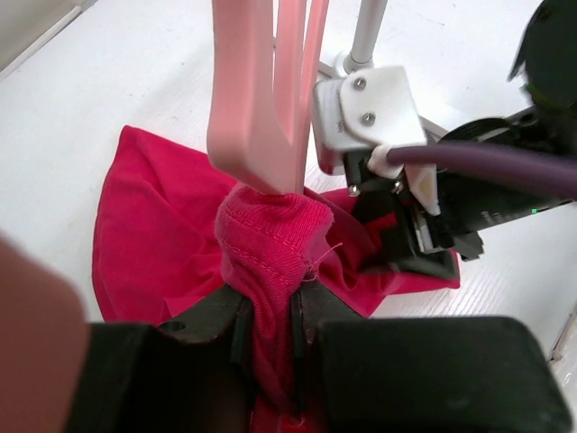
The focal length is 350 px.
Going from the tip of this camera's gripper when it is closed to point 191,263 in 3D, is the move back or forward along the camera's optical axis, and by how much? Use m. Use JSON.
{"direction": "forward", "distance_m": 0.217}

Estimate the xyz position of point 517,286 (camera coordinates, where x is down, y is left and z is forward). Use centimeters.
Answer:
(6.9, -24.3, 37.4)

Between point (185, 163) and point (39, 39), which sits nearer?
point (185, 163)

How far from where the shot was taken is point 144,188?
1.268 feet

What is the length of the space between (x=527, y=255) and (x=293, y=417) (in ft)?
1.267

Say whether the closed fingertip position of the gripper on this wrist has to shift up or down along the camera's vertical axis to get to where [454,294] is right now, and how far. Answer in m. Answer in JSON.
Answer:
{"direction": "down", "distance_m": 0.061}

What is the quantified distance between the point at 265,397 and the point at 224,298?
0.099ft

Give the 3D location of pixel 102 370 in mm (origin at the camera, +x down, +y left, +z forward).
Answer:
(13, 17, 31)

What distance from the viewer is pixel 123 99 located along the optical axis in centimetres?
43.3

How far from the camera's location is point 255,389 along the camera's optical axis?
0.318ft

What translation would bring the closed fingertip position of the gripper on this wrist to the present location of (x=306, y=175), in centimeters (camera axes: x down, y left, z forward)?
(-6.9, -2.3, 25.7)

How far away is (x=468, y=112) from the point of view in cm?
42.8

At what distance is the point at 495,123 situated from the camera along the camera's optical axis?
194 millimetres

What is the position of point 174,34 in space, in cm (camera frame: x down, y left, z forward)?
(-24.5, 15.3, 45.9)

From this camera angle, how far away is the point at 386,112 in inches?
6.02

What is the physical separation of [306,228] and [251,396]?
48 millimetres

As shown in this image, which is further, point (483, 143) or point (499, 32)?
point (499, 32)

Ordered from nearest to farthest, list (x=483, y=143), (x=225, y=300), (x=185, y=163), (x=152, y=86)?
(x=225, y=300) < (x=483, y=143) < (x=185, y=163) < (x=152, y=86)

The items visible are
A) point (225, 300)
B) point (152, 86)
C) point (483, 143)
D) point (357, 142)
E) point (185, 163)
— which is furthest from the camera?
point (152, 86)

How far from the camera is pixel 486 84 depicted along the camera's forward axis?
17.26 inches

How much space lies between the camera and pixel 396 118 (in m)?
0.152

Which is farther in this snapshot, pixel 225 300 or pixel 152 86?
pixel 152 86

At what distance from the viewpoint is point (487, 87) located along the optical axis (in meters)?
0.437

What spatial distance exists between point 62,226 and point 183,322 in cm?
39.1

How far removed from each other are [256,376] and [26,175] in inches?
17.46

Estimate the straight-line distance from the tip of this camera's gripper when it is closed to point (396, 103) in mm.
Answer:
86

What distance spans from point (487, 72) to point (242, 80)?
479 mm
